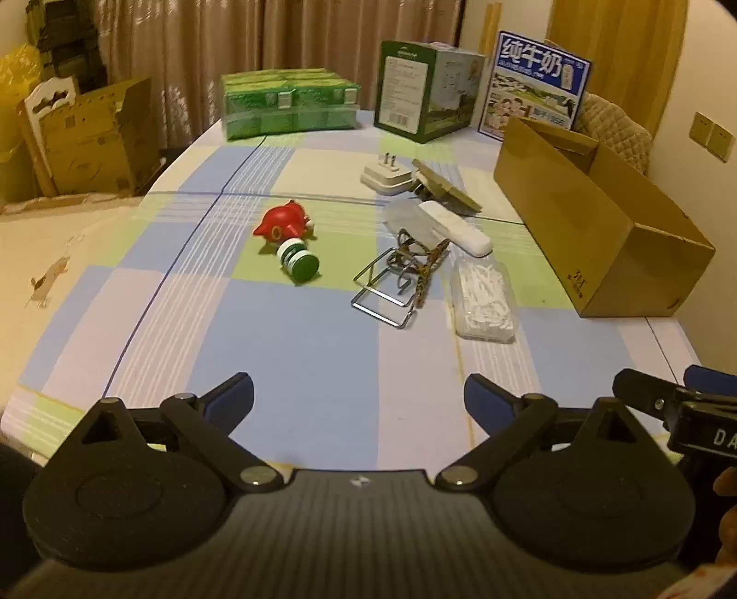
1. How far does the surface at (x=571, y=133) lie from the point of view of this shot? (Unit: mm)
486 mm
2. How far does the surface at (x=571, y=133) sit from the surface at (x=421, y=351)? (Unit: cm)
51.0 cm
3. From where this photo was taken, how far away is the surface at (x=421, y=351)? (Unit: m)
0.288 m
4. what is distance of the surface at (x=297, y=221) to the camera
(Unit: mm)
349 mm
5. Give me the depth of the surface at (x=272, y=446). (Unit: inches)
8.5 in
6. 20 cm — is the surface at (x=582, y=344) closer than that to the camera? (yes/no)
No
